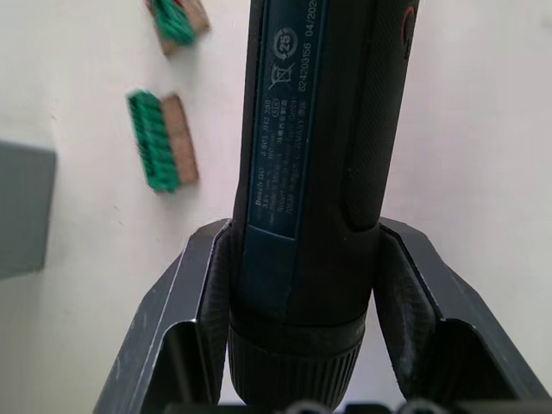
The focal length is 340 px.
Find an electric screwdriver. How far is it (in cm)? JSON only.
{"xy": [329, 59], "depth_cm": 6.2}
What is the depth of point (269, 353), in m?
0.08
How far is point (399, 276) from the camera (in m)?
0.07
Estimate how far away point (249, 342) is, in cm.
8.0
